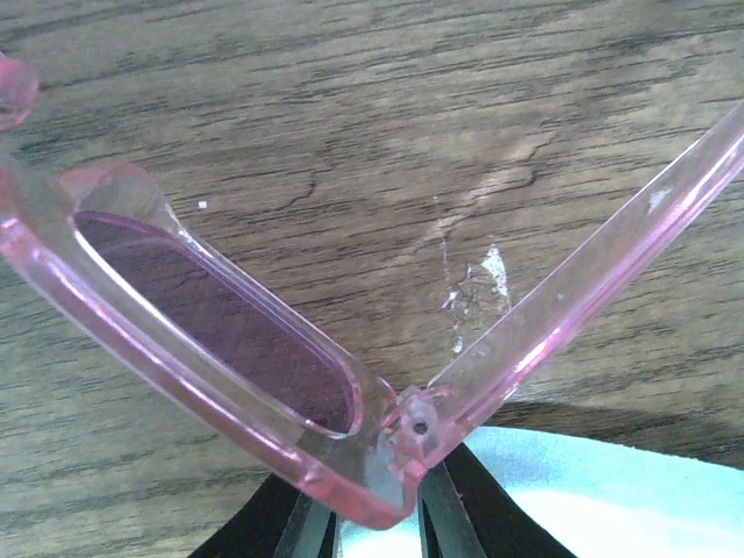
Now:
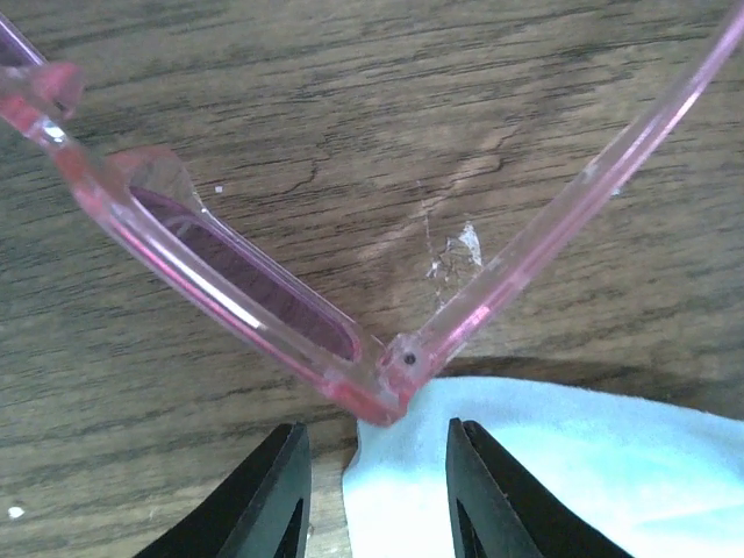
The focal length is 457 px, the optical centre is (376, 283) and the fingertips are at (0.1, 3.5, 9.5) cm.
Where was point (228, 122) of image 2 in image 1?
[213, 126]
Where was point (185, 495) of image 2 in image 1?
[165, 547]
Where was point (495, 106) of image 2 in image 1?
[529, 108]
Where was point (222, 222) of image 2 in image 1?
[205, 244]
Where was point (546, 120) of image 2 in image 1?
[590, 125]
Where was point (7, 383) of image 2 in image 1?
out of view
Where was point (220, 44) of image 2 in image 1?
[204, 34]
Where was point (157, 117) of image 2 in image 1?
[131, 121]
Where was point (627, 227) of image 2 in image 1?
[680, 252]
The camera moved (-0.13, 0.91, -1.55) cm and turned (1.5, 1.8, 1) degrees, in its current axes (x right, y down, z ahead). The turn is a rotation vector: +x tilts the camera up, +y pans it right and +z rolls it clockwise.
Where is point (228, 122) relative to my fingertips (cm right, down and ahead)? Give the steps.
Same point in image 1: (213, 126)
Lens distortion: small
Without the rotation = (213, 126) rotated by (-1.5, -1.8, -1) degrees = (195, 140)
Parallax in x = 195 - 228 = -33 px
Pixels from centre = 195 - 376 = -181 px
Depth = (focal length × move right - pixels from centre × move ahead) / parallax = (457 × (-0.13) - (-181) × (-1.55)) / (-33) = (-59.41 - 280.55) / (-33) = -339.96 / (-33) = 10.3 cm
Right of the camera = (x - centre x) × depth / focal length = (228 - 376) × 10.3 / 457 = -3.3 cm
Down from the camera = (y - centre y) × depth / focal length = (122 - 283) × 10.3 / 457 = -3.6 cm
From the fingertips = (right, down, depth) - fingertips = (-3.3, -3.6, 10.3) - (0.1, 3.5, 9.5) = (-3.4, -7.1, 0.8) cm
Between the fingers? no
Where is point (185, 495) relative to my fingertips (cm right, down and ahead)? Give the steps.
Same point in image 1: (165, 547)
Lens distortion: small
Without the rotation = (165, 547) rotated by (-1.5, -1.8, -1) degrees = (149, 571)
Parallax in y = 571 - 495 = 76 px
Pixels from centre = 571 - 283 = 288 px
Depth = (focal length × move down - pixels from centre × move ahead) / parallax = (457 × 0.91 - 288 × (-1.55)) / 76 = (415.87 - (-446.4)) / 76 = 862.27 / 76 = 11.3 cm
Right of the camera = (x - centre x) × depth / focal length = (185 - 376) × 11.3 / 457 = -4.7 cm
Down from the camera = (y - centre y) × depth / focal length = (495 - 283) × 11.3 / 457 = 5.2 cm
From the fingertips = (right, down, depth) - fingertips = (-4.7, 5.2, 11.3) - (0.1, 3.5, 9.5) = (-4.8, 1.7, 1.8) cm
Between the fingers? no
